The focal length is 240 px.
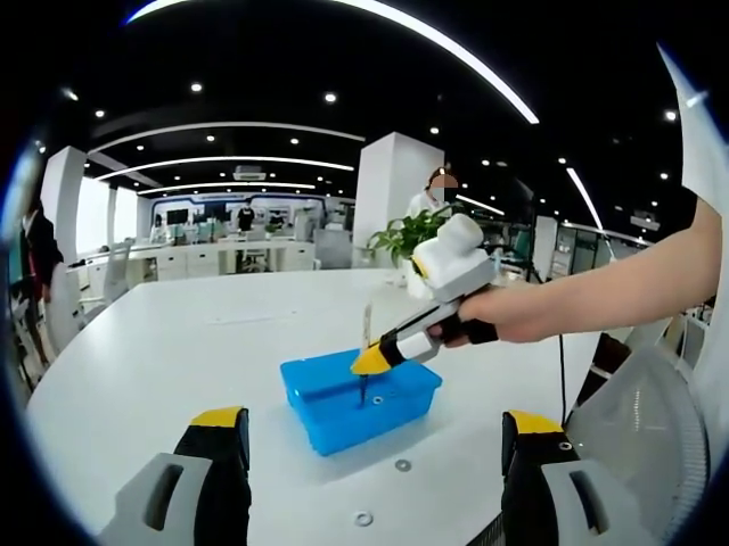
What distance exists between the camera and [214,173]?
3740mm

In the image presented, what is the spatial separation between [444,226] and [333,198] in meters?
5.11

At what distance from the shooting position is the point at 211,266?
6.612 feet

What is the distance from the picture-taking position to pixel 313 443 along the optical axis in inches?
7.99

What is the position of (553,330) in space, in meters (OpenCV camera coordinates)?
(0.166, 0.032, 0.183)

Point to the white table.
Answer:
(172,354)

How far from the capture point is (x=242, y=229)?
13.386ft

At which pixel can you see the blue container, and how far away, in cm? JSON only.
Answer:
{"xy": [362, 398], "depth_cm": 29.9}

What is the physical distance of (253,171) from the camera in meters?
4.04

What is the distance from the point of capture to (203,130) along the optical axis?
228.5 cm

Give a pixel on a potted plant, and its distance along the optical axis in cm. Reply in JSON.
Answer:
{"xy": [404, 239], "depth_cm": 77.2}

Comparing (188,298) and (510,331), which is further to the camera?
(188,298)

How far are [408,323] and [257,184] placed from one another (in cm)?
524.9

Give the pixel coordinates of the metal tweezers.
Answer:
[366,330]

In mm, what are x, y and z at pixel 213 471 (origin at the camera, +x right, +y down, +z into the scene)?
(-50, 53, 45)

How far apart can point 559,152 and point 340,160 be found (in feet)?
13.12

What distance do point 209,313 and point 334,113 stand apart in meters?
3.25

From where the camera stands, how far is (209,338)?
0.40 metres

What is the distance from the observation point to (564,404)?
264 millimetres

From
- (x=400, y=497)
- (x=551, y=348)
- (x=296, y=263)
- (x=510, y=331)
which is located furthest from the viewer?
(x=296, y=263)

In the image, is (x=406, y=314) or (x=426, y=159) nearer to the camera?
(x=406, y=314)
